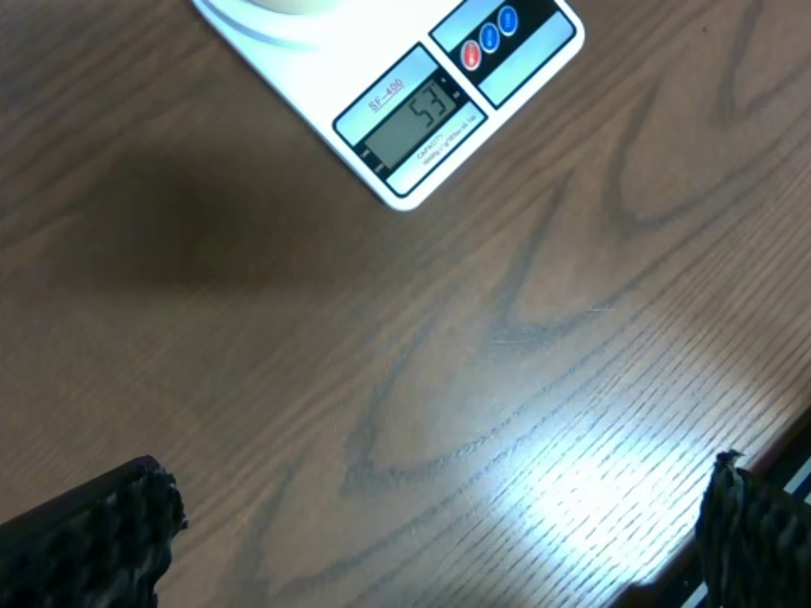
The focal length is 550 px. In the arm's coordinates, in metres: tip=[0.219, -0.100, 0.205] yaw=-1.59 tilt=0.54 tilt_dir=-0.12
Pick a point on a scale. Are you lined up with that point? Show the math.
Scale: at (408, 75)
Going straight down, the gripper lands at: (419, 396)
Offset right in the picture ≈ -0.008 m
Offset up in the picture ≈ 0.174 m
Picture right, in the arm's axes = (cos(yaw), sin(yaw)) = (cos(-1.59), sin(-1.59)) = (-0.019, -1.000)
Picture up, in the arm's axes = (-sin(yaw), cos(yaw)) = (1.000, -0.019)
Move = offset right × picture right + offset up × picture up = -0.008 × (-0.019, -1.000) + 0.174 × (1.000, -0.019) = (0.174, 0.005) m
New position = tip + move = (0.219, -0.100) + (0.174, 0.005) = (0.393, -0.095) m
Distance to move = √(0.174² + 0.005²) = 0.174 m
Lined up (within 0.02 m)? 0.174 ≥ 0.02, so no
